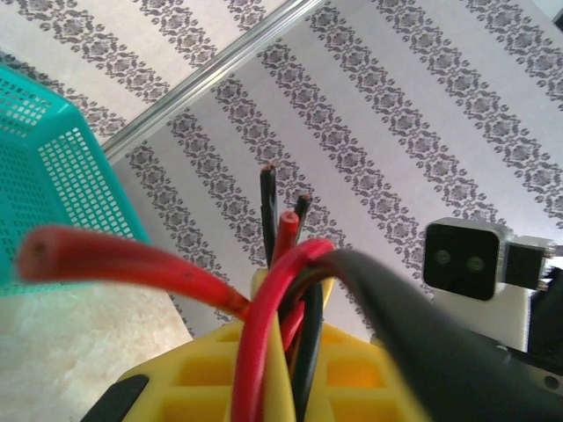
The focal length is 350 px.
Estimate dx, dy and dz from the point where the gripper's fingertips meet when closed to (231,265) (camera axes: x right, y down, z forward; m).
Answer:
(-0.098, 0.081, 0.677)

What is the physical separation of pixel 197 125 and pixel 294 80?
247 millimetres

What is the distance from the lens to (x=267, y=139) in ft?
2.55

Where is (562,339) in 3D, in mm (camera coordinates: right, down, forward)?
(183, 80, 218)

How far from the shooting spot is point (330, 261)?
0.07 meters

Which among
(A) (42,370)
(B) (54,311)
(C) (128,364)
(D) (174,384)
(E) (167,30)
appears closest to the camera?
(D) (174,384)

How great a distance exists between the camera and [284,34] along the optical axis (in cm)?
78.5

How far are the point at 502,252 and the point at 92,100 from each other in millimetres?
759

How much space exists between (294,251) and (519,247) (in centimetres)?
16.7

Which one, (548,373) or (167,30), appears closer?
(548,373)

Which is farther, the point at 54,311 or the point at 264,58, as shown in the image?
the point at 264,58

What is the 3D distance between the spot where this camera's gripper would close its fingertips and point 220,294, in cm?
3.1

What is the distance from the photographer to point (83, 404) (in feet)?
1.35

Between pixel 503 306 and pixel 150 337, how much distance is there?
0.55m

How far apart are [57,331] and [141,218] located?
0.41 meters

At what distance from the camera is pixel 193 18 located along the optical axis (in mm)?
667

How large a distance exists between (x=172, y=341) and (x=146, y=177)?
39.9 centimetres

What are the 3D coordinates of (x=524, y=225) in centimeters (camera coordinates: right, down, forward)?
(47.2, 2.2, 64.8)

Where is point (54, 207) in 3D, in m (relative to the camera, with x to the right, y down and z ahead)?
(-0.363, -0.011, 0.565)

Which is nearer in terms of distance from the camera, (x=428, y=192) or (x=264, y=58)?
(x=428, y=192)

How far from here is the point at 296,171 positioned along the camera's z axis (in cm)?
75.7

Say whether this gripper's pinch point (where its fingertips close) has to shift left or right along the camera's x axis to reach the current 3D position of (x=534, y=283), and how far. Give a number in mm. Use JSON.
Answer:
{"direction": "right", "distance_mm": 139}

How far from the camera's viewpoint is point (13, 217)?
1.582 ft

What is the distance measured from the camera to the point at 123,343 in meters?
0.53

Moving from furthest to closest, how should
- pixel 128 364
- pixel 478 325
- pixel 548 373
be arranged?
pixel 128 364 → pixel 478 325 → pixel 548 373

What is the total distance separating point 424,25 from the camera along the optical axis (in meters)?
0.72

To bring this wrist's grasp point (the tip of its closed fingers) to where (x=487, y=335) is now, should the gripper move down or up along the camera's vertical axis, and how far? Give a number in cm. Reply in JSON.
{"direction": "down", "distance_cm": 3.7}
